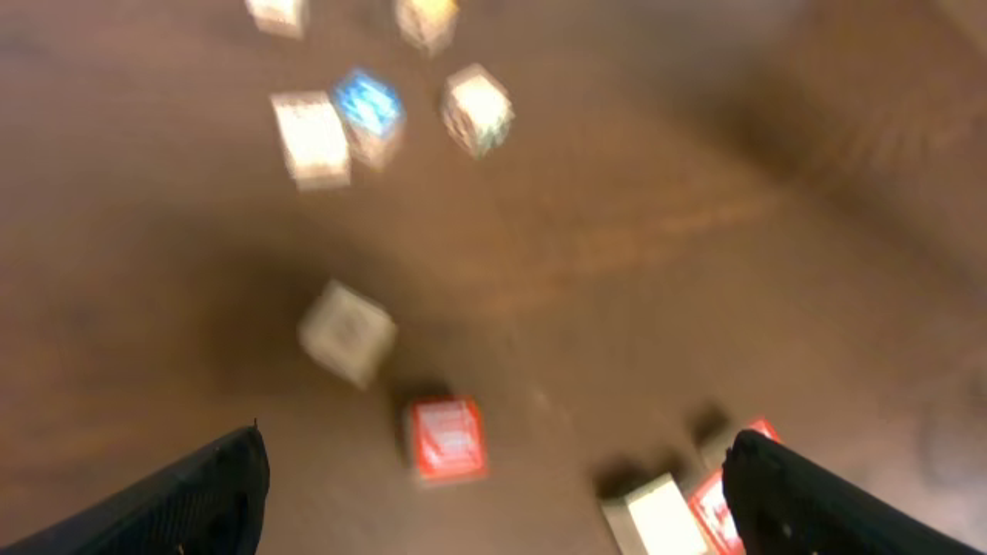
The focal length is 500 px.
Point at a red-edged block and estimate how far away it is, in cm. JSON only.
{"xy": [448, 430], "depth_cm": 22.8}
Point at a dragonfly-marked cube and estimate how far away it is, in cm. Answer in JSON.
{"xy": [367, 102], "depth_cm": 29.2}
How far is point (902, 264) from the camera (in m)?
0.42
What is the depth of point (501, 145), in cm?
35.0
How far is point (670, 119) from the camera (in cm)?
41.6
